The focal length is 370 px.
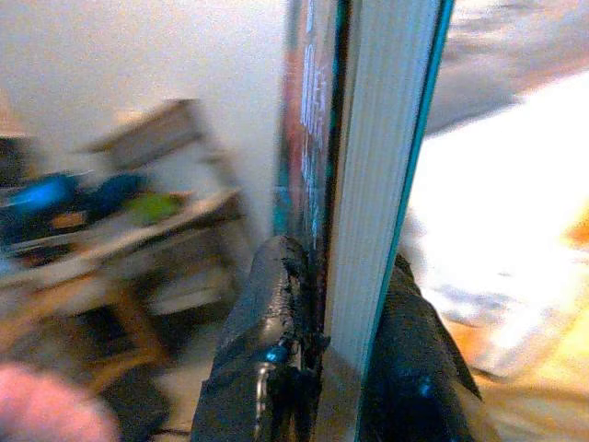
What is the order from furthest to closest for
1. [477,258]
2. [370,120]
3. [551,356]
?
[477,258] → [551,356] → [370,120]

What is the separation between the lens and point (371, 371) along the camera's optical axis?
0.213 ft

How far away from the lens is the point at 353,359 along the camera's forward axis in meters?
0.065

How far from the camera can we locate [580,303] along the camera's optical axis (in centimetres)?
28.9

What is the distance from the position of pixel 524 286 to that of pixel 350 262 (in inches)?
13.42

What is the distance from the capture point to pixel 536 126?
0.880 meters

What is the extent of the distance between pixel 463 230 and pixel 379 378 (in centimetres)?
61.6

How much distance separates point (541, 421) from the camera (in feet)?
0.862

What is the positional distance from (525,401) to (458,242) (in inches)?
14.11

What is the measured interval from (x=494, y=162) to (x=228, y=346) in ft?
2.900

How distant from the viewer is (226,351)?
0.202ft

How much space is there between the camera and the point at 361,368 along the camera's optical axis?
0.066 m

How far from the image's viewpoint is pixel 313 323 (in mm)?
66

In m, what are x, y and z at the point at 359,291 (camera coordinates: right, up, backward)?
(0.010, -0.012, -0.060)

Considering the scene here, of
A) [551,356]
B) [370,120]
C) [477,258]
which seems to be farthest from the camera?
[477,258]

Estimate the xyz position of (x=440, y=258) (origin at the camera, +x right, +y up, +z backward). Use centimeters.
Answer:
(23.5, -6.6, -60.1)

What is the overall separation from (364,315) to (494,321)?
308 mm

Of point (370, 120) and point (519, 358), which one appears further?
point (519, 358)

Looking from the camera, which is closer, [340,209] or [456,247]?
[340,209]

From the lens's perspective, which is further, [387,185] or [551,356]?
[551,356]

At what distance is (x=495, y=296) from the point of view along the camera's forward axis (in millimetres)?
347

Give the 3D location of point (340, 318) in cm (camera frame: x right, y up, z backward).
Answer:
(0.8, -1.7, -6.2)

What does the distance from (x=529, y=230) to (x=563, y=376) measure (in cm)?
30.3
